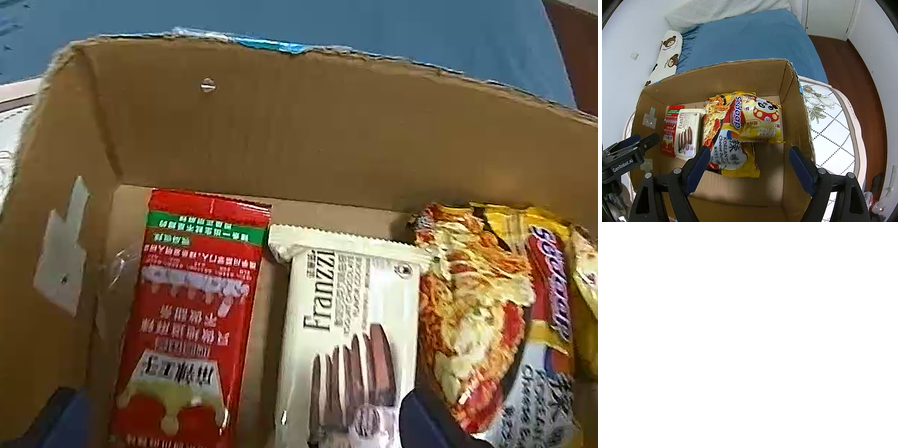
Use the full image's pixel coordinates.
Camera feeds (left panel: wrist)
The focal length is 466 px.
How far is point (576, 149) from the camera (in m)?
0.158
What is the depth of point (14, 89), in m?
0.283
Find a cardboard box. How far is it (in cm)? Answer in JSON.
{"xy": [58, 236], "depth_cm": 15.2}
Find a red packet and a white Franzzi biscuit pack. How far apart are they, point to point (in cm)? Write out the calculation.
Red packet: at (190, 335), depth ≈ 19.2 cm
White Franzzi biscuit pack: at (349, 350), depth ≈ 17.9 cm
Gap across the image ≈ 6.4 cm
Depth gap = 19.2 - 17.9 = 1.3 cm
Distance = √(gap across the image² + depth gap²) = √(6.4² + 1.3²) = 6.5 cm
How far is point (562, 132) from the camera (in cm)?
15.1
